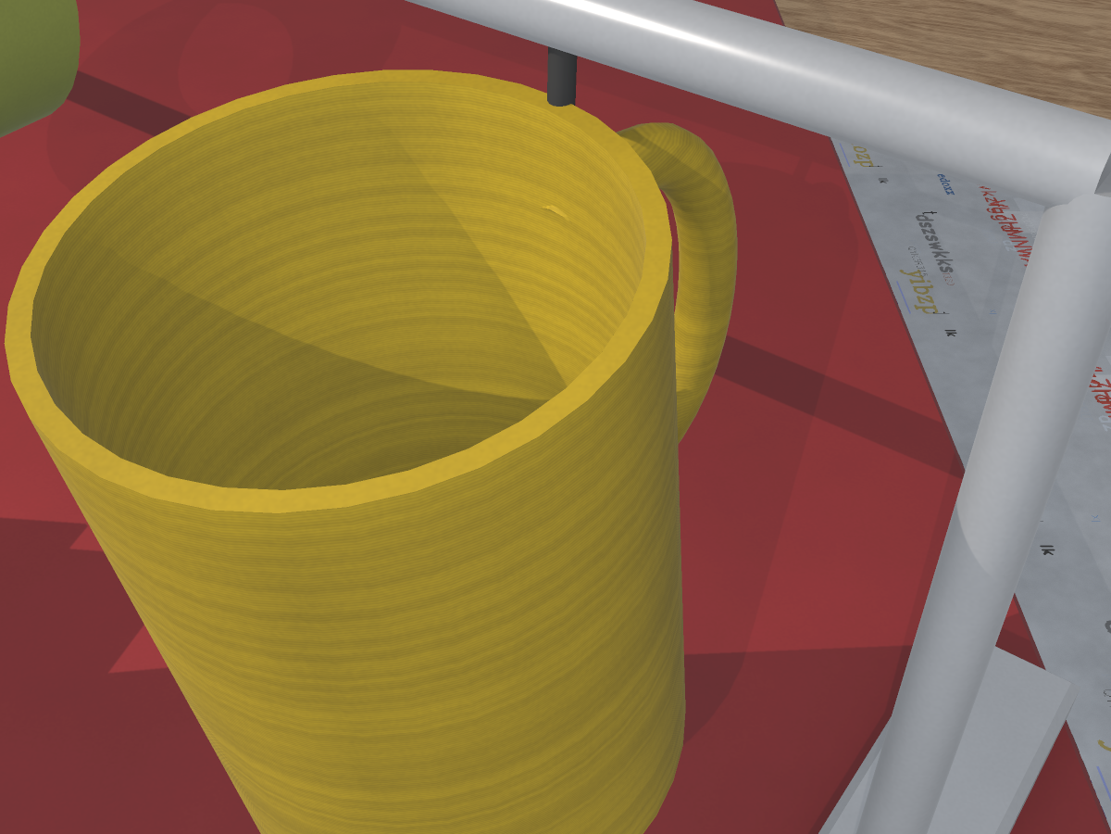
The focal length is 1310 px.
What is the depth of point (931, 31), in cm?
204.0
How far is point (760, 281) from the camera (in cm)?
41.7
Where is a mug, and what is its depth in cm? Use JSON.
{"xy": [378, 353], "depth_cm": 22.0}
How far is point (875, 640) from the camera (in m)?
0.30
